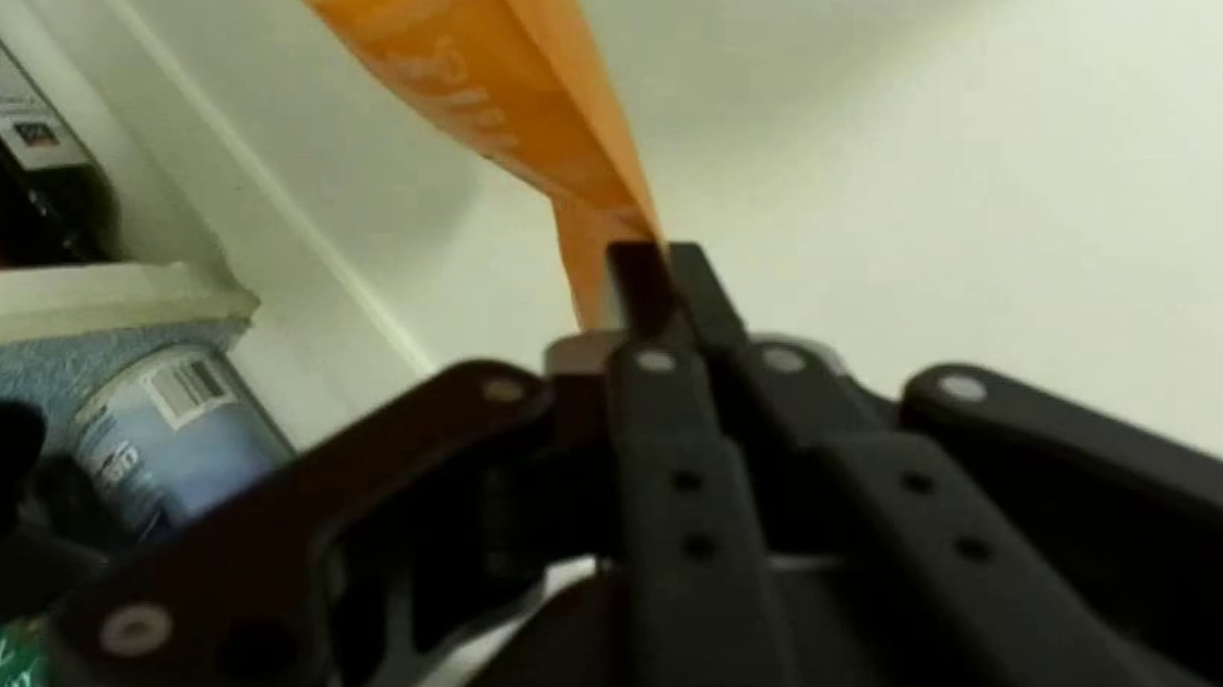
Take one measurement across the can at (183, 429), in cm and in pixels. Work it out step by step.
Real span ≈ 8.4 cm
Endpoints: (98, 490), (245, 386)
Span in pixels = √((245 − 98)² + (490 − 386)²) = 180 px
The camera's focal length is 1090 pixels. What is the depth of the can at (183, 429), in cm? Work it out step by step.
Depth = focal length × real span / span in pixels = 1090 × 8.4 / 180 = 50.9 cm
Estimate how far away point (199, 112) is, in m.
0.561
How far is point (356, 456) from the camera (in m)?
0.108
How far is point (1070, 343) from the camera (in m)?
0.333
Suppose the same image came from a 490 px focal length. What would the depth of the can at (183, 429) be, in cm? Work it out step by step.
Depth = focal length × real span / span in pixels = 490 × 8.4 / 180 = 22.9 cm
